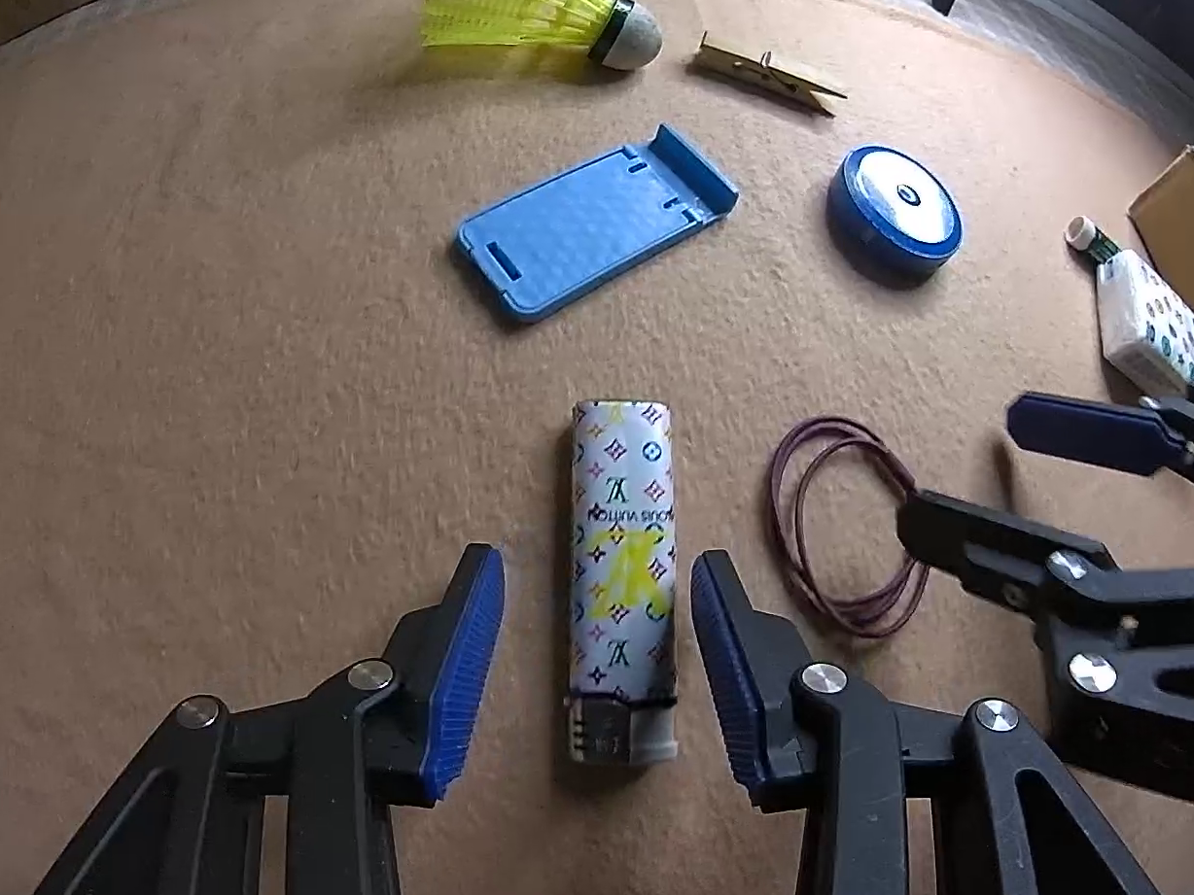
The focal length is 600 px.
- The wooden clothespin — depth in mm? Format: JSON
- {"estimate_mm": 198}
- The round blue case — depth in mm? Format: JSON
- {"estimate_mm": 172}
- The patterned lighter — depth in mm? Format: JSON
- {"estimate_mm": 124}
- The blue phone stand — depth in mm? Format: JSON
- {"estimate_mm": 162}
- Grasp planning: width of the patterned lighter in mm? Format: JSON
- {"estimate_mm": 23}
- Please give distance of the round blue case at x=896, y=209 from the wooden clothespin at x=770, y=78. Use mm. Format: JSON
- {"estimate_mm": 73}
